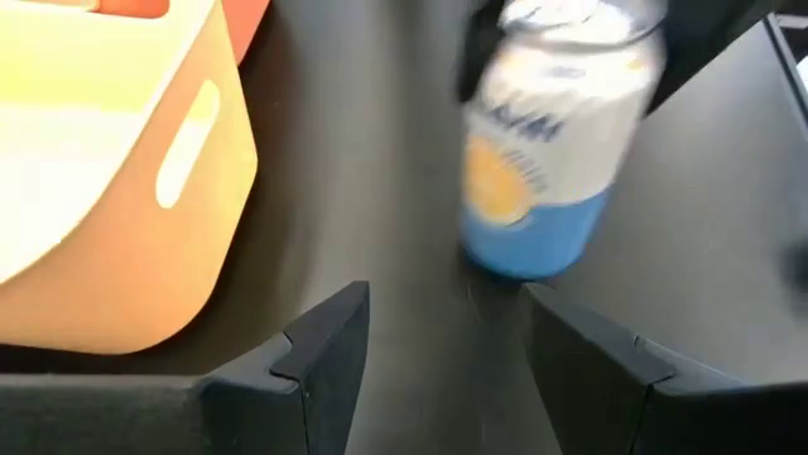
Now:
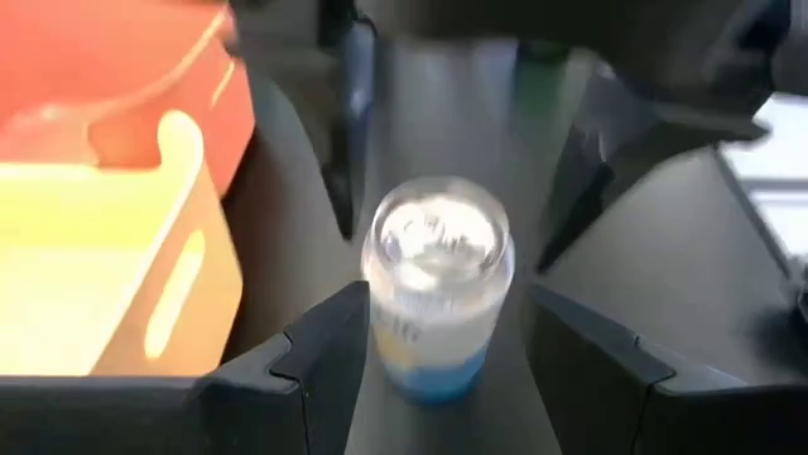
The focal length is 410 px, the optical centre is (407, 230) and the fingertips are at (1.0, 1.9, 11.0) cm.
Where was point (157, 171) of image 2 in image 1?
[163, 16]
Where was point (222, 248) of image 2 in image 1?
[238, 108]
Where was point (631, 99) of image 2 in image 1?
out of view
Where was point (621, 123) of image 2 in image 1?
out of view
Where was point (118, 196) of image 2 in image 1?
[118, 45]
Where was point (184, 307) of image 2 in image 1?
[199, 161]
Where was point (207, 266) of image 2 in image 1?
[223, 121]
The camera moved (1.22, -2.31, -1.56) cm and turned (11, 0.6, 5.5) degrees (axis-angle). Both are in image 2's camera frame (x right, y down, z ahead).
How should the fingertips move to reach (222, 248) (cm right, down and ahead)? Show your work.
Match in image 1: (238, 108)
Lens distortion: small
With the camera's turn undone = (238, 108) rotated by (-11, -0.6, -5.5) degrees = (232, 206)
Disparity in y = 206 − 248 = -42 px
Pixels from centre = 206 − 230 = -24 px
Depth = (focal length × move down − pixels from centre × move ahead) / disparity = (410 × (-2.31) − (-24) × (-1.56)) / (-42) = (-947.1 − 37.44) / (-42) = -984.54 / (-42) = 23.4 cm
Right of the camera = (x − centre x) × depth / focal length = (222 − 407) × 23.4 / 410 = -10.6 cm
Down from the camera = (y − centre y) × depth / focal length = (248 − 230) × 23.4 / 410 = 1.0 cm
Offset = (right, down, depth) − fingertips = (-10.6, 1.0, 23.4) − (1.0, 1.9, 11.0) = (-11.6, -0.9, 12.4) cm
Between the fingers? no
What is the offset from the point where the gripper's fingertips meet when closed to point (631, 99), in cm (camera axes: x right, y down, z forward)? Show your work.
Match in image 1: out of view, so can't triangulate
Depth by eye ≈ 12.6 cm
Right of the camera = (x − centre x) × depth / focal length = (631 − 407) × 12.6 / 410 = 6.9 cm
Down from the camera = (y − centre y) × depth / focal length = (99 − 230) × 12.6 / 410 = -4.0 cm
Offset = (right, down, depth) − fingertips = (6.9, -4.0, 12.6) − (1.0, 1.9, 11.0) = (5.9, -5.9, 1.6) cm
Between the fingers? no
